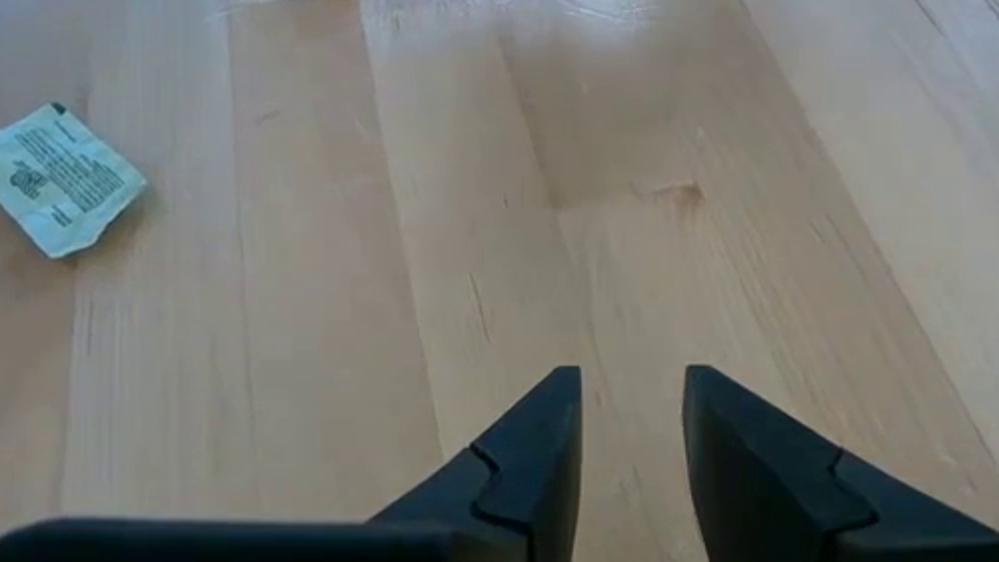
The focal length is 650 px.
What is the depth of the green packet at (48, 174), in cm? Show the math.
True span: about 3.4 cm
Edges: (10, 213), (91, 132)
Span in pixels = sqrt((91 - 10)^2 + (213 - 132)^2) = 115 px
Depth = focal length * true span / span in pixels = 650 * 3.4 / 115 = 19.2 cm
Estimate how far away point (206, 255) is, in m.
0.192
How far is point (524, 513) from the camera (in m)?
0.061
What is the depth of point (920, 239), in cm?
20.2
